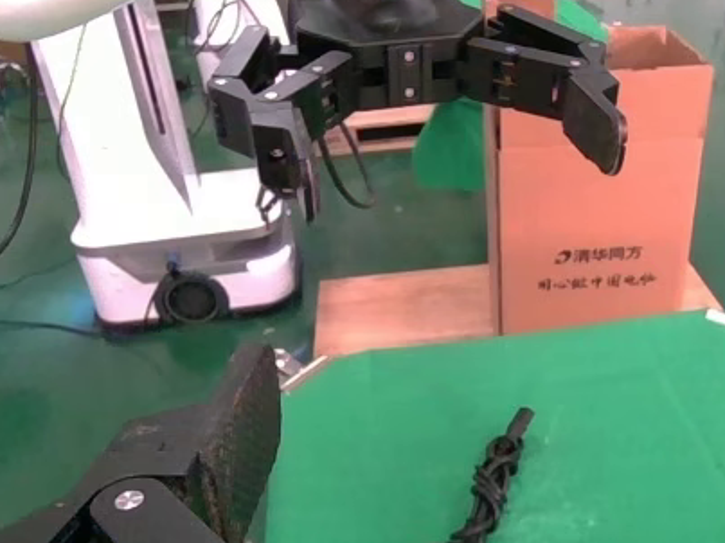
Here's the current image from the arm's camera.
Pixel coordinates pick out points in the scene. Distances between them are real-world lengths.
- How much is the distance from the spot at x=456, y=540 to the spot at x=504, y=376? Use a full sentence.
- A string stretched from the spot at x=456, y=540 to the spot at x=504, y=376 would measure 0.26 metres.
- Ranking the spot at x=144, y=222 and the spot at x=436, y=225 by distance from the camera, which comes out farther? Use a full sentence.
- Of the spot at x=144, y=222 and the spot at x=436, y=225, the camera is farther from the spot at x=436, y=225.
- Of the spot at x=504, y=376 and the spot at x=123, y=67, is the latter farther from the camera? Return a boolean.
- True
- The spot at x=376, y=385 is how far from the camera? Tell me briefly.
- The scene depth at the spot at x=376, y=385 is 0.90 metres.
- From the spot at x=376, y=385, how far is the spot at x=144, y=222? Use a full sentence.
- Between the spot at x=376, y=385 and the spot at x=144, y=222, the distance is 1.44 metres.
